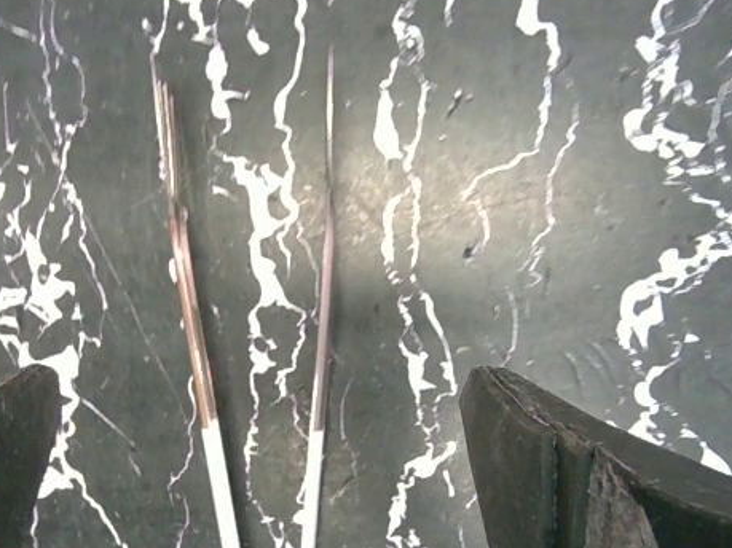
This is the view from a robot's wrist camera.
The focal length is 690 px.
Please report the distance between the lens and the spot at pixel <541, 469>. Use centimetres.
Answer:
10.6
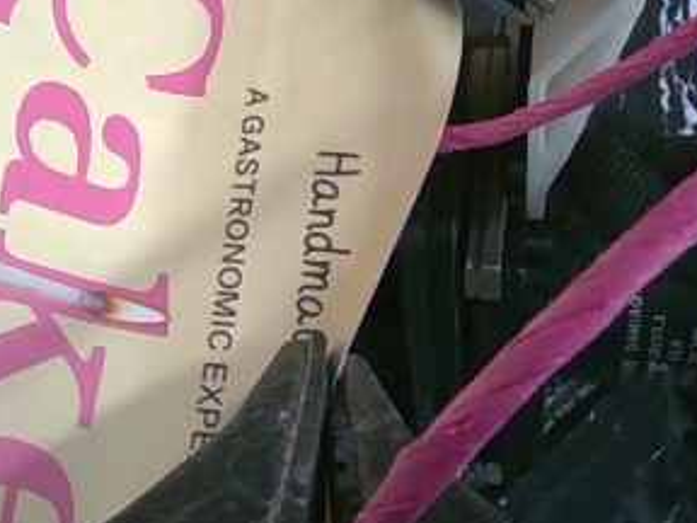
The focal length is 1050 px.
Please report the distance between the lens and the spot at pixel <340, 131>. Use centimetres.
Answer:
17.2
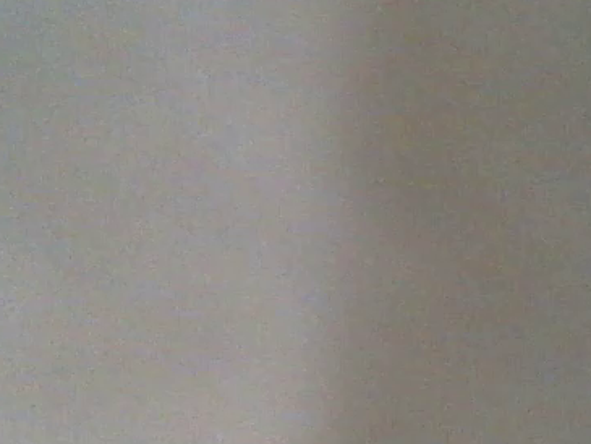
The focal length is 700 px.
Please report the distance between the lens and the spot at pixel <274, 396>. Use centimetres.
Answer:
3.6
